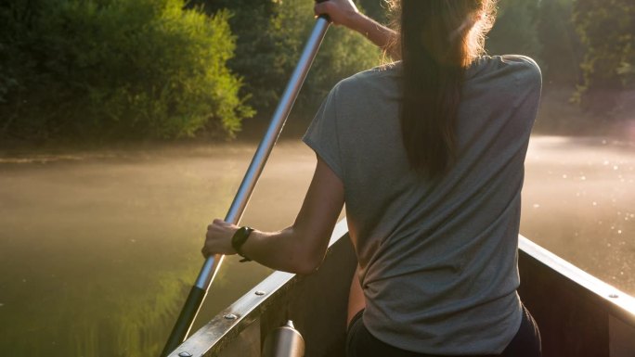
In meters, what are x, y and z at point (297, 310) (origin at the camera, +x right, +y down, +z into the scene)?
(-0.07, 0.43, 2.92)

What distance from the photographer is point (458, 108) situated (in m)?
1.62

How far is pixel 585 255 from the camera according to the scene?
27.9 ft

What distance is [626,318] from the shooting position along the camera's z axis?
2201 millimetres

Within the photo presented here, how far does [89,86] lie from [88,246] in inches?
266

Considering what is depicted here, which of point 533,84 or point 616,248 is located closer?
point 533,84

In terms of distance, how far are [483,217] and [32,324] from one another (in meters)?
4.95

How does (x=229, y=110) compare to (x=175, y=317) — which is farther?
(x=229, y=110)

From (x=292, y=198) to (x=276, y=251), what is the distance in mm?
10339

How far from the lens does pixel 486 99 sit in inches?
64.2

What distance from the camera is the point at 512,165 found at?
1.66m

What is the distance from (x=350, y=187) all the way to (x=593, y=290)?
3.58ft

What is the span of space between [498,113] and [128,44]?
13989 millimetres

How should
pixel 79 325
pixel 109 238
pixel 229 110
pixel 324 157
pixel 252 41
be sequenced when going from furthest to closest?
pixel 252 41 > pixel 229 110 > pixel 109 238 > pixel 79 325 > pixel 324 157

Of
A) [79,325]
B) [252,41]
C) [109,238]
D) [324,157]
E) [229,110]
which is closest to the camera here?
[324,157]

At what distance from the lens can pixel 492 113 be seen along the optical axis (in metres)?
1.63

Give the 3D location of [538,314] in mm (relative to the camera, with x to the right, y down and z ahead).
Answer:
(732, 451, 2953)

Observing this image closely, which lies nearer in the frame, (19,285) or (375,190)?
(375,190)

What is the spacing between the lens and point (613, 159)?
19156mm

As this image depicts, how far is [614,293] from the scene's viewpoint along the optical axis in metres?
2.36

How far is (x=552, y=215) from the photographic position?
1105 centimetres

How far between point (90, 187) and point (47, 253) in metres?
3.93

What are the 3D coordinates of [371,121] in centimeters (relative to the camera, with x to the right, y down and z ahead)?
(10, -10, 160)
